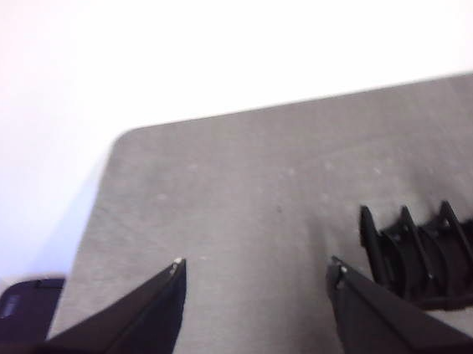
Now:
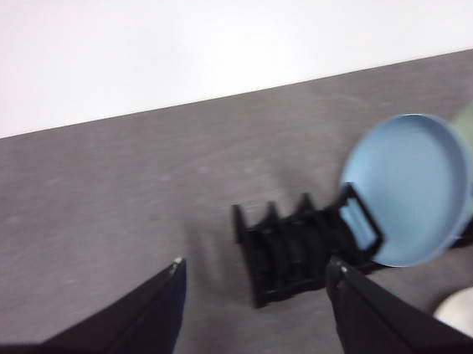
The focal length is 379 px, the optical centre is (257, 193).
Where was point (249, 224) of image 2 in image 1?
[376, 228]
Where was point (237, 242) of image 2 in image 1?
[362, 244]
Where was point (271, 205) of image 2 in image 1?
[402, 210]
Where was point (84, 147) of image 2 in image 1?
[221, 137]
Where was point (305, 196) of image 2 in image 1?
[443, 205]
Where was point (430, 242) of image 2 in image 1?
out of view
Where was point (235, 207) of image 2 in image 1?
[361, 208]
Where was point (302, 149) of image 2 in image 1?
[441, 152]
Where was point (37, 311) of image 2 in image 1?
hidden
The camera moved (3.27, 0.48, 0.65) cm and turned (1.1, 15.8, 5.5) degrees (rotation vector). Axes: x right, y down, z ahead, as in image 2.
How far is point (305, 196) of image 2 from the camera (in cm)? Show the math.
Match in image 1: (443, 205)
Lens distortion: small
Corrected for the turn = (443, 205) rotated by (-1.1, -15.8, -5.5) degrees = (327, 199)
Shift in x = 327 - 305 = 22 px
Pixels from centre = 327 - 257 = 70 px
Depth = (focal length * move right - pixels from centre * move ahead) / shift = (379 * 3.27 - 70 * 0.65) / 22 = (1239.33 - 45.5) / 22 = 1193.83 / 22 = 54.3 cm
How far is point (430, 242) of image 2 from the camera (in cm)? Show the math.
Match in image 1: out of view, so can't triangulate
Depth ≈ 47.2 cm
